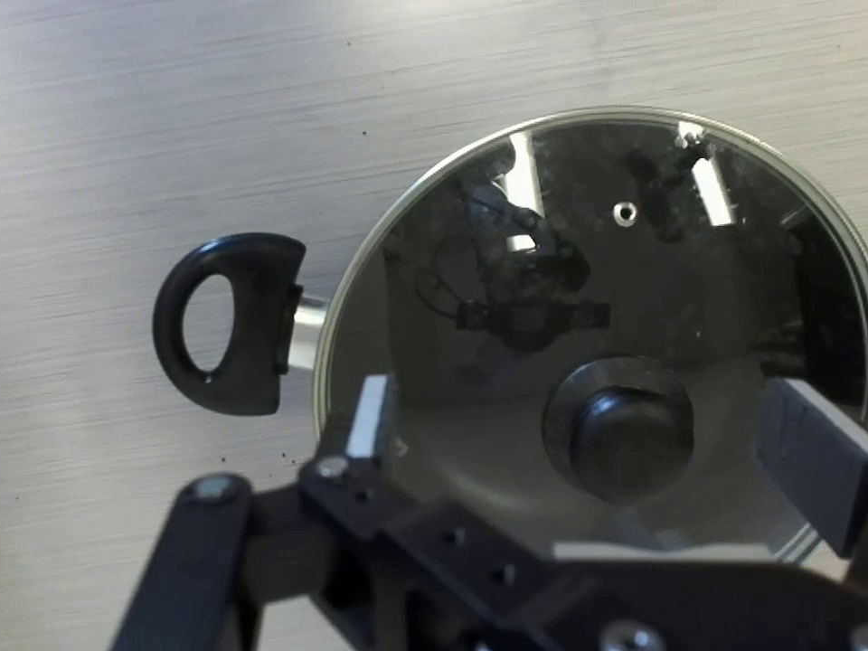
width (the black knob) = 6.0 cm
point-to-point distance the lid near (604, 297)–the black knob near (636, 442) = 6.3 cm
sensor-to-black knob distance = 25.5 cm
